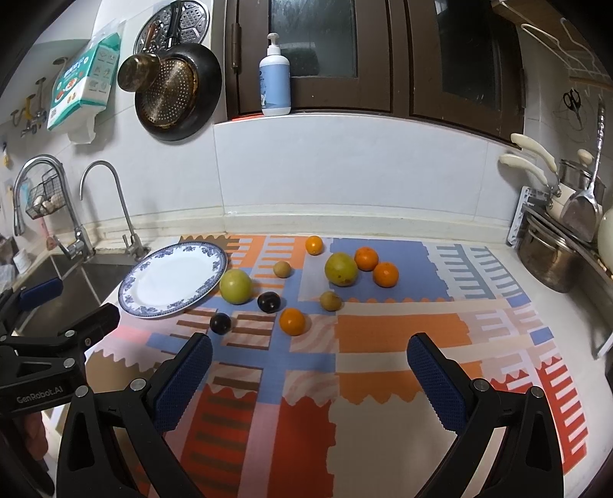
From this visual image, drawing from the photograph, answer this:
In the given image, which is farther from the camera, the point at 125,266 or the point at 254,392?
the point at 125,266

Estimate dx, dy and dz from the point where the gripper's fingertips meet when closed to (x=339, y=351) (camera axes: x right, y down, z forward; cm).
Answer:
(3.2, 6.4, 12.7)

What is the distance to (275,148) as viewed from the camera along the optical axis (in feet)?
1.385

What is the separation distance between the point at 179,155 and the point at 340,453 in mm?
587

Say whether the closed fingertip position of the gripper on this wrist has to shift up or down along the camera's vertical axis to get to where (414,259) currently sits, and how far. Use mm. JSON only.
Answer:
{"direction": "up", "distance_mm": 45}

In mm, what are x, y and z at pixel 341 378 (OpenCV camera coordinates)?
(33, 121, 227)

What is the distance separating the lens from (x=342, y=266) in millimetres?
333

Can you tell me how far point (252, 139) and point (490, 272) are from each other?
1.773ft

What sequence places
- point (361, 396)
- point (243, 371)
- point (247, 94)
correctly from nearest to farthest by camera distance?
1. point (361, 396)
2. point (243, 371)
3. point (247, 94)

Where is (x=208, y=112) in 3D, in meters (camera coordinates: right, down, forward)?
(-0.200, -0.299, 0.366)

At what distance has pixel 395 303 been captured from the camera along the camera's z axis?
1.046 ft

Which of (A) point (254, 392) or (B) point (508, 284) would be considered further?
(B) point (508, 284)

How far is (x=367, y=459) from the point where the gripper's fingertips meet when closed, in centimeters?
14.6

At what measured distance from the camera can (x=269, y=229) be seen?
1.661 feet

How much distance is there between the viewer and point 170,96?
0.315 meters

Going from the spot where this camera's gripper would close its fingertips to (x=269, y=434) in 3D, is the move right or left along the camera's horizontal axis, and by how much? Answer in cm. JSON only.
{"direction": "left", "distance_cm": 3.8}

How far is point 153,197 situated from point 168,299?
0.325 meters

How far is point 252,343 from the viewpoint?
0.877 ft

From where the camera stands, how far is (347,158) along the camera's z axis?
42.5 cm

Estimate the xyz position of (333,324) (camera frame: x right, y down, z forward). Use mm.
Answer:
(29, 77, 292)

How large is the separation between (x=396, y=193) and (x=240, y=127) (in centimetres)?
34.5

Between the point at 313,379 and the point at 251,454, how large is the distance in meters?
0.104

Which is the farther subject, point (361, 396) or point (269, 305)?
point (269, 305)

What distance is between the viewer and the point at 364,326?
0.946 ft

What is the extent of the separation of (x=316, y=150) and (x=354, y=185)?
0.342 ft

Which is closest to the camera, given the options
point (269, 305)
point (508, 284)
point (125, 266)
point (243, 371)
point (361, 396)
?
point (361, 396)

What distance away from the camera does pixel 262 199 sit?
1.593 ft
